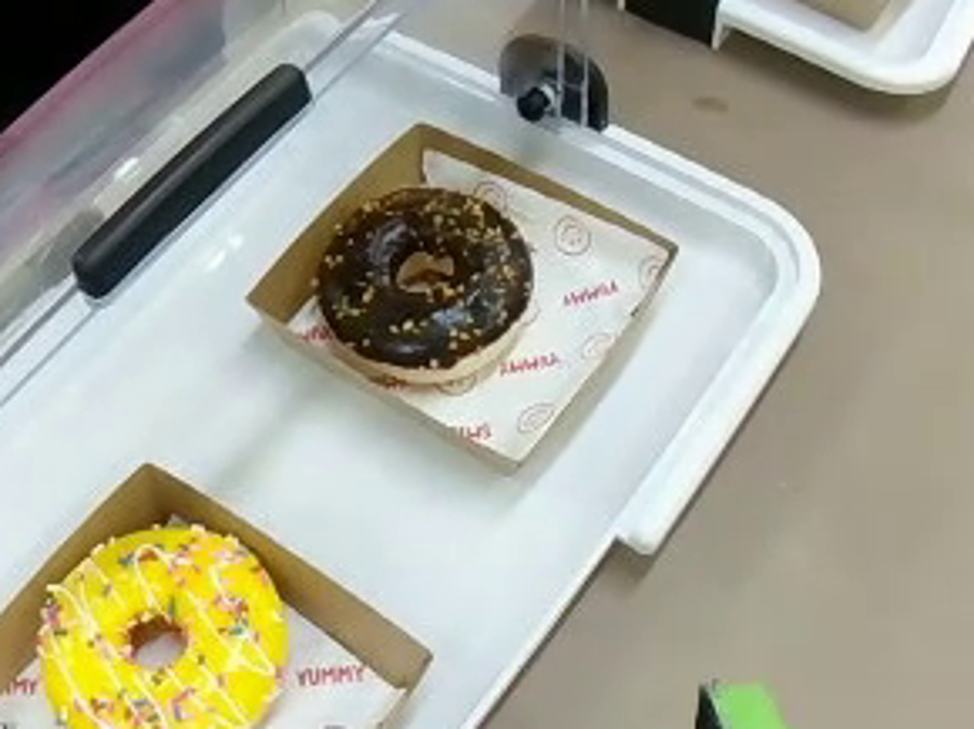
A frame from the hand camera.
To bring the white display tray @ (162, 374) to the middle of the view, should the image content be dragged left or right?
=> right
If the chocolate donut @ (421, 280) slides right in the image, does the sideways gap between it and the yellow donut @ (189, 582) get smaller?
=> no
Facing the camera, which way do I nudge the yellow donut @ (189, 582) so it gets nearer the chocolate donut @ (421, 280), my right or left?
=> left
